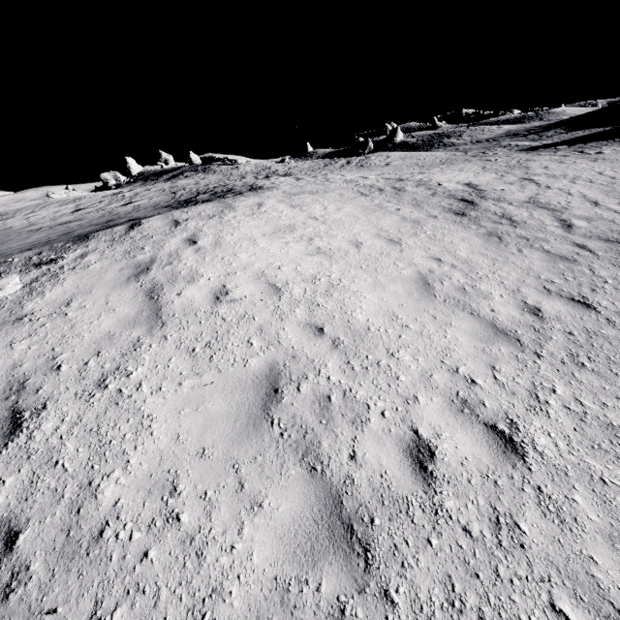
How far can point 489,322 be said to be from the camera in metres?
5.53

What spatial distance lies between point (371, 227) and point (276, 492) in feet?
26.3

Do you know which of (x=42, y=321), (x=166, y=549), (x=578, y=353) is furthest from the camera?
(x=42, y=321)

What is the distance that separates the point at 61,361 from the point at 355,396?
4269 mm

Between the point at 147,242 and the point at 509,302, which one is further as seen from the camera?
the point at 147,242

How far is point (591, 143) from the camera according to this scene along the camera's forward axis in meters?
24.1

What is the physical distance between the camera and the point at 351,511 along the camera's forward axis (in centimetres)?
306

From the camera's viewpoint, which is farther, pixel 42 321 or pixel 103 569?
pixel 42 321

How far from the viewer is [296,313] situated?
216 inches

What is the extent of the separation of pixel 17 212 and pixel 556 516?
1128 inches

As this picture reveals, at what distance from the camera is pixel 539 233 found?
903 cm

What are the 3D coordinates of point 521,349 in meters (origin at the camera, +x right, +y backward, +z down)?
(3.39, -4.97, 0.63)

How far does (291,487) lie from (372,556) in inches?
37.3

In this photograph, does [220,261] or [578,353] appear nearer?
[578,353]

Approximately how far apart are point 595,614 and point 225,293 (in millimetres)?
5886

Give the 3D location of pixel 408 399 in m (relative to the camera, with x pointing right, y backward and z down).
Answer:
(1.29, -4.08, 1.18)

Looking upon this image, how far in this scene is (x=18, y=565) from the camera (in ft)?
8.95

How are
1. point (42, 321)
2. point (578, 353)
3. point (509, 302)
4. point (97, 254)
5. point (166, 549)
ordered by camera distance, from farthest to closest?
point (97, 254) > point (509, 302) > point (42, 321) > point (578, 353) > point (166, 549)

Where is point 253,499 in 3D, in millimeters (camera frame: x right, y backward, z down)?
(-572, -3129, 1912)

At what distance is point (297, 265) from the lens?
274 inches

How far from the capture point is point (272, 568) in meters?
2.70

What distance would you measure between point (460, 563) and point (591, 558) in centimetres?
118

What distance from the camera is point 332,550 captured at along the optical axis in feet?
9.20
